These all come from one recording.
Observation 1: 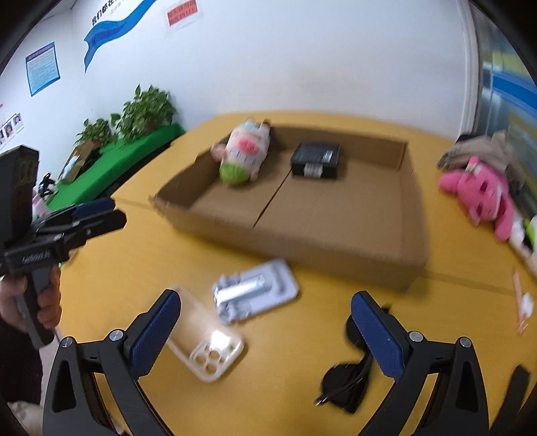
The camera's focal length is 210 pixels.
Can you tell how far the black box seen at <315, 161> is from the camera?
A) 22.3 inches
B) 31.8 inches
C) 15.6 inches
C)
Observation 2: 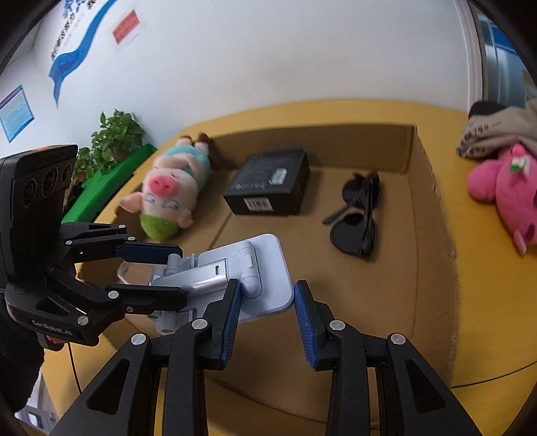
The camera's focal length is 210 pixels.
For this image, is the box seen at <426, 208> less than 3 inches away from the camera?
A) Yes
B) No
B)
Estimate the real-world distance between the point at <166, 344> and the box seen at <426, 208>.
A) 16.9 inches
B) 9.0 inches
B)
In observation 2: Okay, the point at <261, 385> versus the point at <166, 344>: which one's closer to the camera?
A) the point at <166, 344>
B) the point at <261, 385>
A)
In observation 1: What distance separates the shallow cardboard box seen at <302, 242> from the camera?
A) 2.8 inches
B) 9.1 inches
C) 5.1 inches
B)
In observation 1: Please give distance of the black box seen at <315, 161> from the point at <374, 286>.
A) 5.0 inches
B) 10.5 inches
B)
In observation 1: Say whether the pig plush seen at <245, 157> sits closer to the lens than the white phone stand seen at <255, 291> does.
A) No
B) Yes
A)
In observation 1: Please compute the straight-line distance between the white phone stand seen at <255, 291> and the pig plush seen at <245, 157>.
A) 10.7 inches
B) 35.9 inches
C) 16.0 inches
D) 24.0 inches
A)
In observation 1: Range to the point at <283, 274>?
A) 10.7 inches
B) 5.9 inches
A)
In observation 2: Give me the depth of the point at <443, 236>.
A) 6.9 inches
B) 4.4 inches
B)
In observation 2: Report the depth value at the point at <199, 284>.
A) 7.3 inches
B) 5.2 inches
B)
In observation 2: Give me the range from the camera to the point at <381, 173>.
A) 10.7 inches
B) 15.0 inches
A)
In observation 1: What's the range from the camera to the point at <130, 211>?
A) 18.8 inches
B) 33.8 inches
A)
